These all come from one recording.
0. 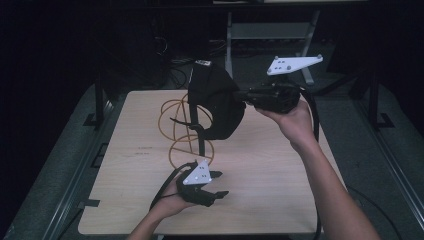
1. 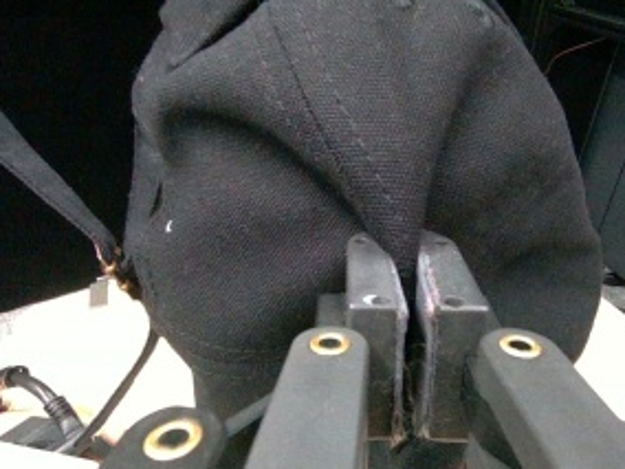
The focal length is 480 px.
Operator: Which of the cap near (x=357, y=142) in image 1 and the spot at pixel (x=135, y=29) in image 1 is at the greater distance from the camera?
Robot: The spot at pixel (x=135, y=29) in image 1
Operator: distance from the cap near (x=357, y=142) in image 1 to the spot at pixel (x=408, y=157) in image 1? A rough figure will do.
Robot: 1 cm
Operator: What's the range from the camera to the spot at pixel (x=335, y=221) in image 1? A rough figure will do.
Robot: 11 cm
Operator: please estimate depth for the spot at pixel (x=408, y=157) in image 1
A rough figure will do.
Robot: 10 cm
